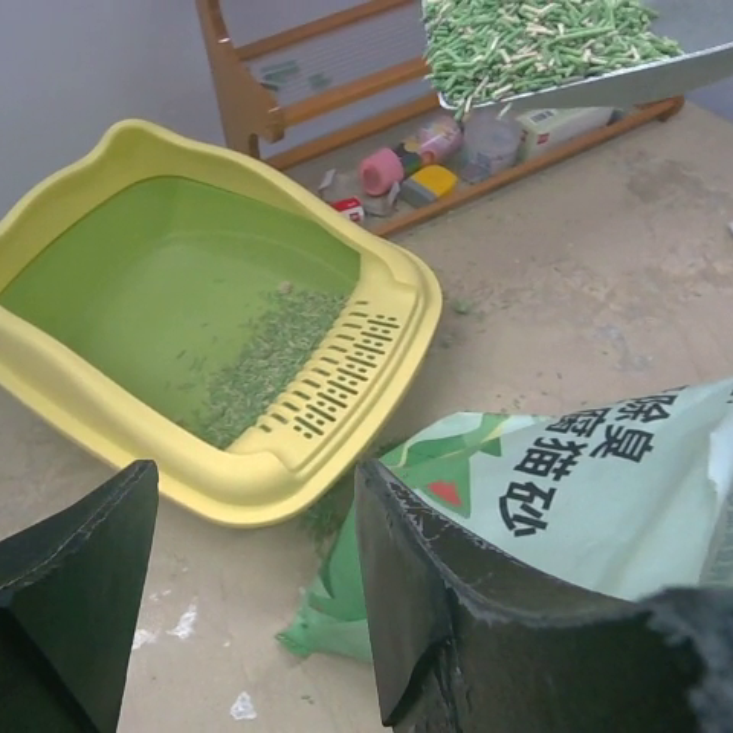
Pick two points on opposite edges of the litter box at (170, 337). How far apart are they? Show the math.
Real size ≈ 26.7 cm
Opposite edges: (97, 455), (274, 171)
Size in pixels = √((274 - 97)² + (455 - 171)²) = 335 px
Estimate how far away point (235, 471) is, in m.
0.38
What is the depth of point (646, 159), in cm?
66.1
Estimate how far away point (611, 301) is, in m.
0.55
